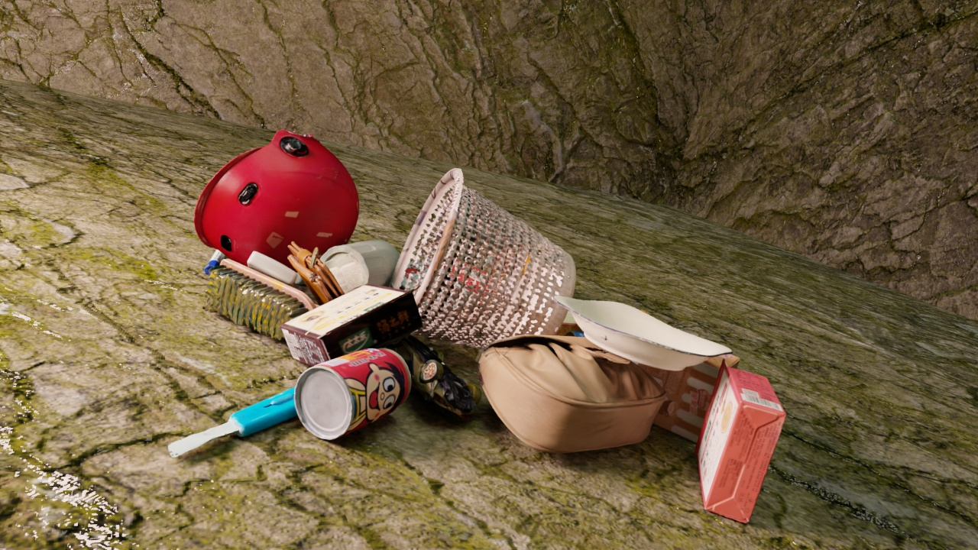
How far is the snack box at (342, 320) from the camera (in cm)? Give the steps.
Edge pixels: (286, 344), (415, 301)
Physical size ≈ 14.0 cm
Size in pixels = √((415 - 286)² + (344 - 301)²) = 136 px
Focal length ≈ 700 px
Depth = focal length × physical size / size in pixels = 700 × 14.0 / 136 = 72.1 cm
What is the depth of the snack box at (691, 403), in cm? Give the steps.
Edge pixels: (642, 366), (736, 366)
Physical size ≈ 11.2 cm
Size in pixels = 736 - 642 = 94 px
Depth = focal length × physical size / size in pixels = 700 × 11.2 / 94 = 83.4 cm
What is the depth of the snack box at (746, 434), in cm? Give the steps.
Edge pixels: (759, 375), (712, 512)
Physical size ≈ 14.2 cm
Size in pixels = √((759 - 712)² + (512 - 375)²) = 145 px
Depth = focal length × physical size / size in pixels = 700 × 14.2 / 145 = 68.6 cm
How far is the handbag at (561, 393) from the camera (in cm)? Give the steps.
Edge pixels: (483, 391), (664, 392)
Physical size ≈ 19.1 cm
Size in pixels = √((664 - 483)² + (392 - 391)²) = 181 px
Depth = focal length × physical size / size in pixels = 700 × 19.1 / 181 = 73.9 cm
